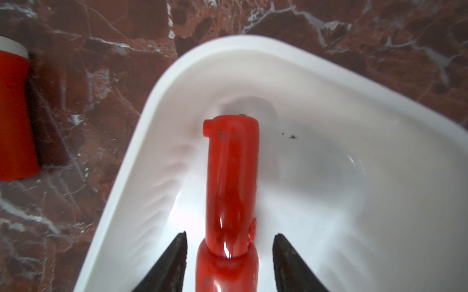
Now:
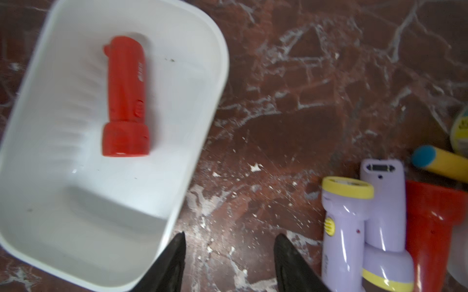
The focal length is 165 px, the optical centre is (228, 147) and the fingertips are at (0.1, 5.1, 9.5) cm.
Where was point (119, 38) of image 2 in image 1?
[232, 118]
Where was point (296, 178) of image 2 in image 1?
out of view
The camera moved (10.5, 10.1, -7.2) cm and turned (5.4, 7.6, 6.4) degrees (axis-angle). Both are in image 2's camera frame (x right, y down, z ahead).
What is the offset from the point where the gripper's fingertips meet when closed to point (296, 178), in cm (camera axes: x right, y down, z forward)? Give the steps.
In image 1: out of view, so can't triangulate
Estimated depth ≈ 20.5 cm
Right of the camera ≈ 8.4 cm
Down from the camera ≈ 3.7 cm
Offset = (right, down, depth) − fingertips = (8.4, 3.7, 20.5) − (0.1, 5.1, 9.5) = (8.3, -1.4, 11.0) cm
Would the fingertips close on that exact spot? no
